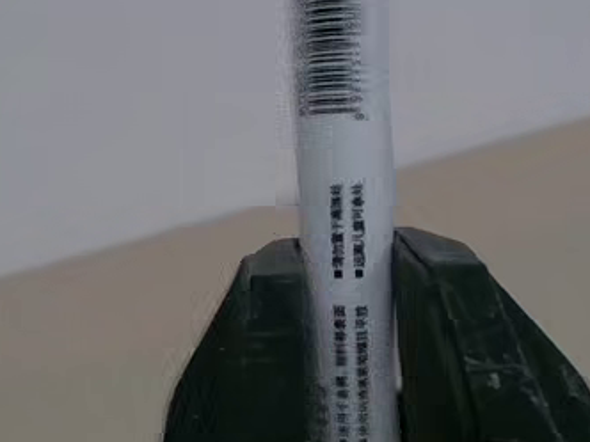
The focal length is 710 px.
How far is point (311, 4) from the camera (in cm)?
9.1
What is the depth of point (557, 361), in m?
0.07
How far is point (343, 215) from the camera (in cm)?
9.1
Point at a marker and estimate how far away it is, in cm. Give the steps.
Position in the image: (343, 155)
Edge pixels: (299, 180), (393, 177)
Apparent span = √((393 − 299)² + (180 − 177)²) = 94 px
Physical span ≈ 1.2 cm
Distance from the camera = focal length × physical span ÷ apparent span = 710 × 1.2 ÷ 94 = 9.1 cm
